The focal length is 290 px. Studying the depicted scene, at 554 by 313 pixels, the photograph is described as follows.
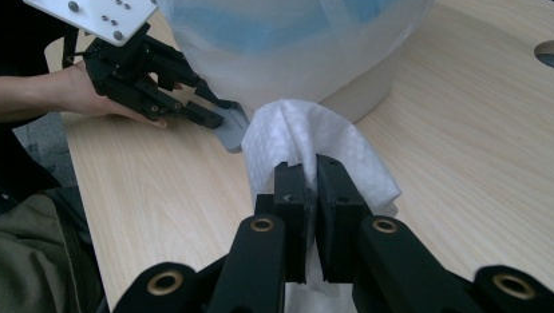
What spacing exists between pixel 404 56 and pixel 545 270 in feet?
0.82

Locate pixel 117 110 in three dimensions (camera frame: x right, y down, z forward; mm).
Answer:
(-168, -49, 304)

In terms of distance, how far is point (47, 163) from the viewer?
125.3 cm

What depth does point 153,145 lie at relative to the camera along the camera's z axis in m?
0.34

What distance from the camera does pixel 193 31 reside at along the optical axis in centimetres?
18.8

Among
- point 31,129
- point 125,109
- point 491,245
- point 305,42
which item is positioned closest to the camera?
point 305,42

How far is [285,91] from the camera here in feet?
0.68

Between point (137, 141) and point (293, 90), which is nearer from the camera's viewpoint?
point (293, 90)

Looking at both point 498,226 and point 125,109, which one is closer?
point 498,226

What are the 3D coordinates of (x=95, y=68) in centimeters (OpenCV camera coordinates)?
(-16.7, -8.1, 26.5)

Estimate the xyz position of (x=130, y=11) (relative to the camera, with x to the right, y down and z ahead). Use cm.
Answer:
(-12.0, -11.9, 23.7)

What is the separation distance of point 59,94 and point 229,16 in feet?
0.78

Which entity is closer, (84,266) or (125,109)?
(125,109)

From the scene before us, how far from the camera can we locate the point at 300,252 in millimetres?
80

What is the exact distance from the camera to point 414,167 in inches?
10.60

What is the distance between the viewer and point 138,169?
0.32m

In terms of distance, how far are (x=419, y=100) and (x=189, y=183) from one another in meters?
0.26

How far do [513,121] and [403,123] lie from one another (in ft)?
0.33

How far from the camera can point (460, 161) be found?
265mm

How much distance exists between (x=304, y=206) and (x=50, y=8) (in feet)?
0.83

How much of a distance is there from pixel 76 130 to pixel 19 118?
0.06 meters

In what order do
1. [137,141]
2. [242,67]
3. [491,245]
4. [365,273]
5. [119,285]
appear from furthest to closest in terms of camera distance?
[137,141]
[119,285]
[491,245]
[242,67]
[365,273]

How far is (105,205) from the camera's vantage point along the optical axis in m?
0.30
